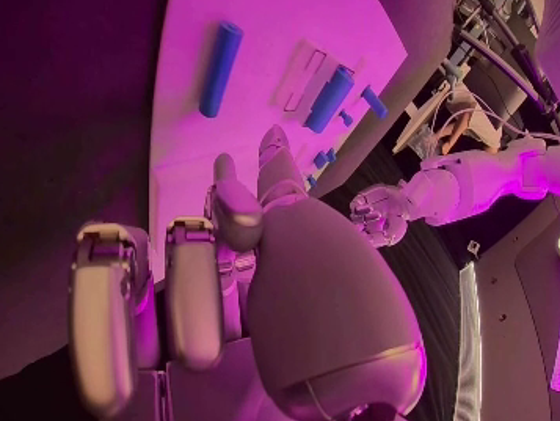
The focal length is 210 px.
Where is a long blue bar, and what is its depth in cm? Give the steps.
Position in the image: (223, 69)
Edge pixels: (205, 116), (232, 24)
Size in the image = √((232 - 205)² + (116 - 24)²) = 96 px
Real size ≈ 5.0 cm
Depth = focal length × real size / size in the image = 210 × 5.0 / 96 = 10.9 cm
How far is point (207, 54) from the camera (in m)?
0.112
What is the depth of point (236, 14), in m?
0.103
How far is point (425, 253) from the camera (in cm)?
187.3
